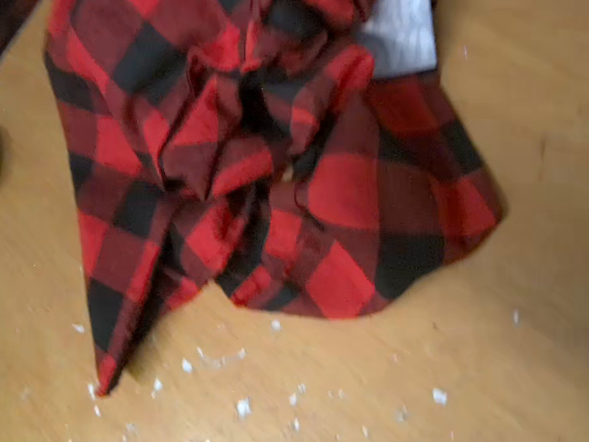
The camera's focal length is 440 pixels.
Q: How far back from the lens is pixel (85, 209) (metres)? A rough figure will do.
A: 0.33
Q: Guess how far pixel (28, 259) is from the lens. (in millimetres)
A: 366
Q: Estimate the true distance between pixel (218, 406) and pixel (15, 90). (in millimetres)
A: 393
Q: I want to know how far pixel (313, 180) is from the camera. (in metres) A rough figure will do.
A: 0.25
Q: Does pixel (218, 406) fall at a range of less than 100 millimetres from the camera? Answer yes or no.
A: no
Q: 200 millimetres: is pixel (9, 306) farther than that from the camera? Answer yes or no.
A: yes
